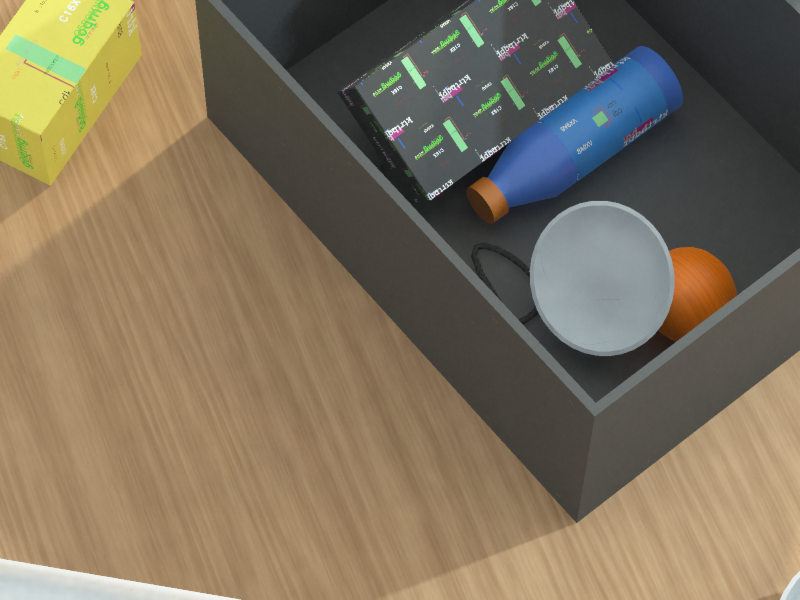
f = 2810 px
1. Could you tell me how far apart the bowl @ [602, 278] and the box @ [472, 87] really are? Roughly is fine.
Straight line: 16 centimeters.
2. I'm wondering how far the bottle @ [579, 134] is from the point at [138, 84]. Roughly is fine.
It comes to 32 centimeters.
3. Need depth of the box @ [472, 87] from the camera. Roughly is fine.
Maybe 192 centimeters.
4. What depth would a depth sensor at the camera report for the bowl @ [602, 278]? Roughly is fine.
Its depth is about 188 centimeters.
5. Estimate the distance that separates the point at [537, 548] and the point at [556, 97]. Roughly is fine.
~32 centimeters
